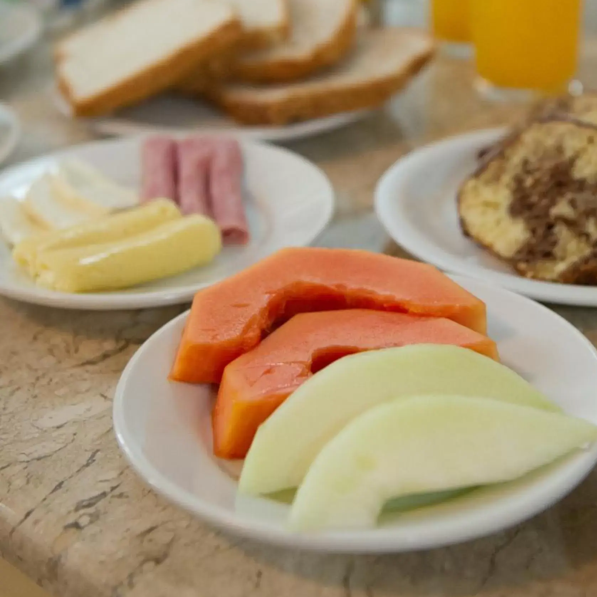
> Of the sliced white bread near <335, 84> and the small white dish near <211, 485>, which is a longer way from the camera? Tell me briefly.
Probably the sliced white bread.
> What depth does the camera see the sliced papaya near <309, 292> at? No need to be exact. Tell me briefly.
Around 63 centimeters.
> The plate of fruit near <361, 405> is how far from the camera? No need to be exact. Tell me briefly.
Somewhere near 55 centimeters.
